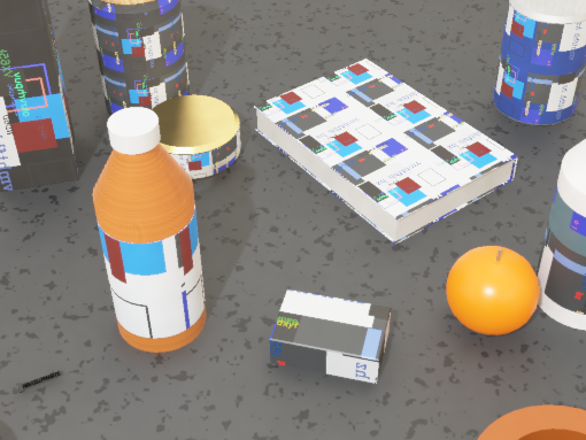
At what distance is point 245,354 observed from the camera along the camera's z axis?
62.4cm

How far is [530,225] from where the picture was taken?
0.720 meters

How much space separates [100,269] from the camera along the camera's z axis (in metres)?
0.687

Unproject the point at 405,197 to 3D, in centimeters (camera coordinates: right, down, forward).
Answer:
(8.7, -1.8, 70.8)

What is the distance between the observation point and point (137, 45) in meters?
0.759

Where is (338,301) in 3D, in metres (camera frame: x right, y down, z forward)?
(0.031, 0.056, 0.626)

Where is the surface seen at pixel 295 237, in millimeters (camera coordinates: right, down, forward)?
(2, 13, 712)

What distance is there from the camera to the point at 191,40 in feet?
3.079

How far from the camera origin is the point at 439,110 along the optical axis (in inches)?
31.29

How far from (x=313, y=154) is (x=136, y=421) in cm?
27.8

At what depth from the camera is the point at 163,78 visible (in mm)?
789

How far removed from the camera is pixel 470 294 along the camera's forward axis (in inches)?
23.82

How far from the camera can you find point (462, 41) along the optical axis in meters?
0.931
